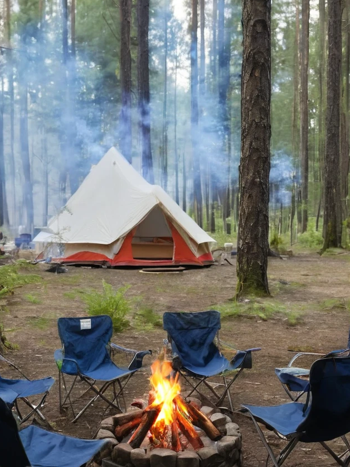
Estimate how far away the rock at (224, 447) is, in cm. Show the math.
Edges: (225, 435), (225, 457)
Real span ≈ 11.5 cm
Span in pixels = 457 − 435 = 22 px
Focal length ≈ 500 px
Depth = focal length × real span / span in pixels = 500 × 11.5 / 22 = 261.4 cm
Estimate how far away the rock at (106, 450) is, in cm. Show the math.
Edges: (98, 439), (98, 464)
Real span ≈ 13.3 cm
Span in pixels = 464 − 439 = 25 px
Depth = focal length × real span / span in pixels = 500 × 13.3 / 25 = 266.0 cm
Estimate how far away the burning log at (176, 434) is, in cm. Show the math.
Edges: (173, 421), (177, 452)
Real span ≈ 17.0 cm
Span in pixels = √((177 − 173)² + (452 − 421)²) = 31 px
Depth = focal length × real span / span in pixels = 500 × 17.0 / 31 = 274.2 cm
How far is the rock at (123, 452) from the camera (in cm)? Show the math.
Edges: (123, 442), (123, 465)
Real span ≈ 11.7 cm
Span in pixels = 465 − 442 = 23 px
Depth = focal length × real span / span in pixels = 500 × 11.7 / 23 = 254.3 cm
